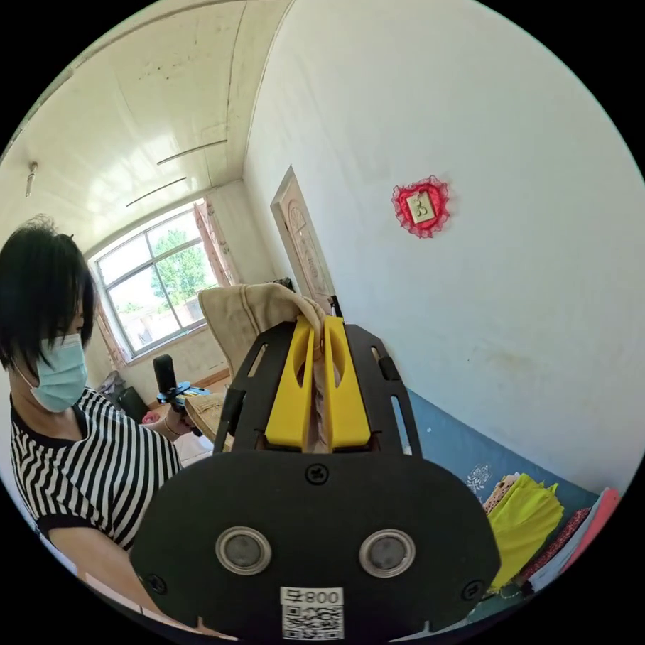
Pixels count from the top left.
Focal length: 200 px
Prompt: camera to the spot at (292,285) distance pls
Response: 2.81 metres

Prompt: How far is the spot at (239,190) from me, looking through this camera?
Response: 2.78 metres

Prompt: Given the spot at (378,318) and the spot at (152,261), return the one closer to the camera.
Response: the spot at (378,318)

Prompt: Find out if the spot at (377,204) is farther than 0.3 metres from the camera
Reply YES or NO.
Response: YES

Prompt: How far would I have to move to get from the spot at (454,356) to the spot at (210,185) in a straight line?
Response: 3.82 metres

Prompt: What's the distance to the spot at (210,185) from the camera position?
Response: 2.50 metres

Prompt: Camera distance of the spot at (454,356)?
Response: 0.79 metres

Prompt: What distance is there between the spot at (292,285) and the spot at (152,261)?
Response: 2.61 metres

